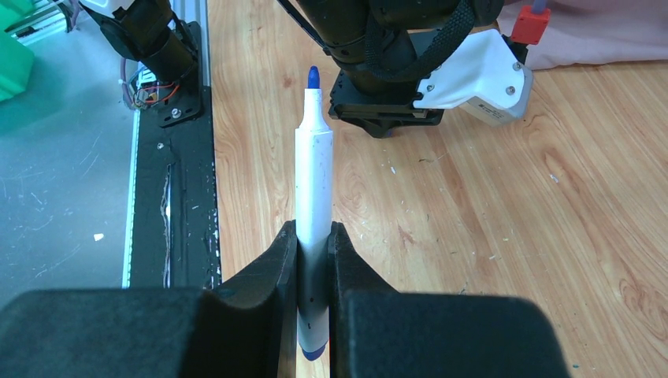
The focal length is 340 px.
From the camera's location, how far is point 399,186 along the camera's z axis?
0.36 meters

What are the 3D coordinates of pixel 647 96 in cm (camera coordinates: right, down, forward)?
(30.5, -8.7, 32.3)

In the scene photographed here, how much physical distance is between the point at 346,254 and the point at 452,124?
30.6cm

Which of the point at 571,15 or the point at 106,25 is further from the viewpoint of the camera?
the point at 106,25

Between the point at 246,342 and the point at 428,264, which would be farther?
the point at 428,264

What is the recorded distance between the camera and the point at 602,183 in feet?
1.00

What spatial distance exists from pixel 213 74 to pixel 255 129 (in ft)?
0.45

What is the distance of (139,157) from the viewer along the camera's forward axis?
47.2cm

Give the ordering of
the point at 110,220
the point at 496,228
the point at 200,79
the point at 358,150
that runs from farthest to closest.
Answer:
the point at 200,79, the point at 110,220, the point at 358,150, the point at 496,228

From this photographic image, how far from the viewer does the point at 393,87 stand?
0.27 m

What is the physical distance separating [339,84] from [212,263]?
23.8cm

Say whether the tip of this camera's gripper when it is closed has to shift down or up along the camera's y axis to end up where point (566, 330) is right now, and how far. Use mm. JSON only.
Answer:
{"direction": "down", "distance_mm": 95}

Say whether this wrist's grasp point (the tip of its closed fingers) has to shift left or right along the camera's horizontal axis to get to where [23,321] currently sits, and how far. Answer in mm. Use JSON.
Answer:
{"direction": "left", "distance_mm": 23}

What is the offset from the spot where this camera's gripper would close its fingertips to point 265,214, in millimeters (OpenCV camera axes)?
(-69, 12, 236)

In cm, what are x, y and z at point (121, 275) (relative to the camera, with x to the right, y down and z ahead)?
(-25.0, 10.6, 40.2)

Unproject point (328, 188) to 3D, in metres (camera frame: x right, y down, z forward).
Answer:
(-0.001, 0.001, 0.113)

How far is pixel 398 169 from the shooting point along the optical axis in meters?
0.36

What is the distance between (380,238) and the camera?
0.34m

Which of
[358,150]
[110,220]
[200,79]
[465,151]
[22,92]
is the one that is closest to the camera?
[465,151]

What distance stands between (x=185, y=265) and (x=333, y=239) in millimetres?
324

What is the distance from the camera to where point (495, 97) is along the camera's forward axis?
0.23 m

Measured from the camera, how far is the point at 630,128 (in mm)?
316

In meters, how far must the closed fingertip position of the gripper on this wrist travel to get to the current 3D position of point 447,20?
0.13

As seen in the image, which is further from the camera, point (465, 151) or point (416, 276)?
point (465, 151)

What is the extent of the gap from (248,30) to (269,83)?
0.12 metres

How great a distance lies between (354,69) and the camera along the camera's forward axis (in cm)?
25.4
